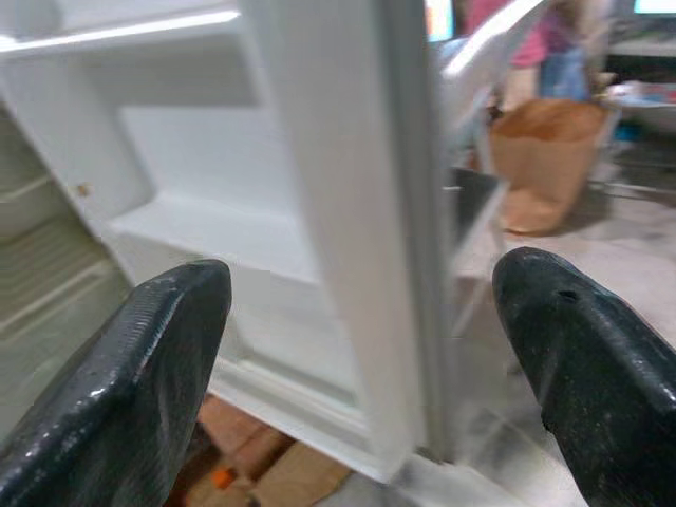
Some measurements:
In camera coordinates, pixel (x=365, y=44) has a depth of 285 mm.
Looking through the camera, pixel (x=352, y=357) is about 415 mm away.
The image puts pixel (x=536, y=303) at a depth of 83 mm.
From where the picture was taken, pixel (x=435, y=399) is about 524 mm away.
